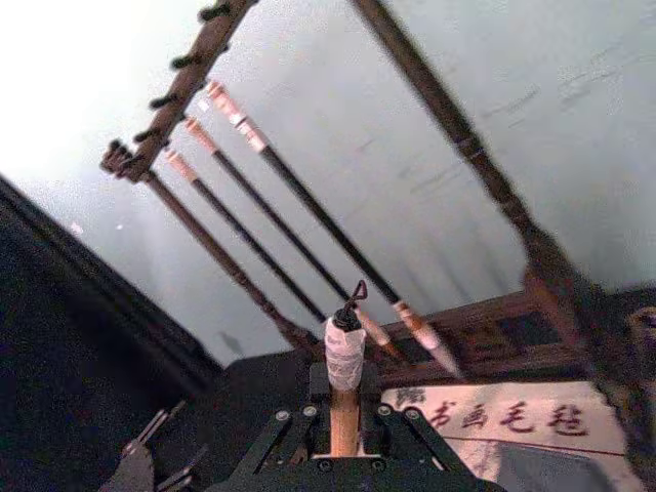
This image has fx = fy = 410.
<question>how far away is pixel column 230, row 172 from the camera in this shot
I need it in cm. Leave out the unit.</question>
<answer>27.9</answer>
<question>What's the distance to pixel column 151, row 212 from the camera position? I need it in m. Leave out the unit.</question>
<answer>0.657</answer>
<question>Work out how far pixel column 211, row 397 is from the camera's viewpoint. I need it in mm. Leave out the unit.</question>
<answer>836</answer>
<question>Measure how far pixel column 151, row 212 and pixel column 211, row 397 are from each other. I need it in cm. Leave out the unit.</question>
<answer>41.3</answer>
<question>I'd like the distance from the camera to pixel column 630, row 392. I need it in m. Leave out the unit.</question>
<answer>0.225</answer>
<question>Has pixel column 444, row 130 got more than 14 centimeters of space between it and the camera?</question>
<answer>Yes</answer>
